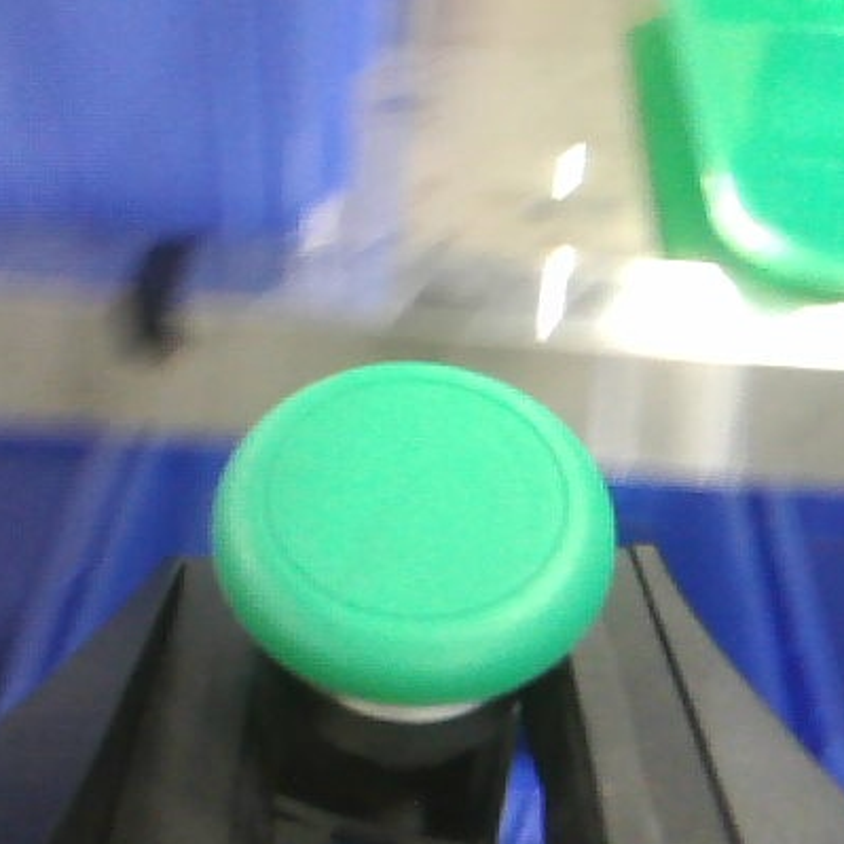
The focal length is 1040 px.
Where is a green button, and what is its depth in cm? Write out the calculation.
Pixel: (415, 521)
Endpoints: (215, 542), (613, 524)
Apparent span = √((613 − 215)² + (542 − 524)²) = 398 px
Real span ≈ 3.4 cm
Distance from the camera = focal length × real span ÷ apparent span = 1040 × 3.4 ÷ 398 = 8.9 cm
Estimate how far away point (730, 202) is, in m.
0.357
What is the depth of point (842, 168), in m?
0.436
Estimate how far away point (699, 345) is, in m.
0.315
